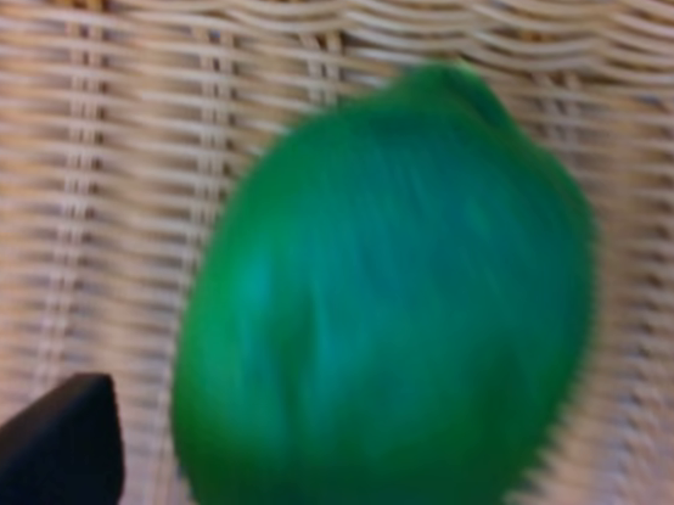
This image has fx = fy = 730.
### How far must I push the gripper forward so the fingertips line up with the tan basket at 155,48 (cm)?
6.5

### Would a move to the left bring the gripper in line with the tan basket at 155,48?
yes

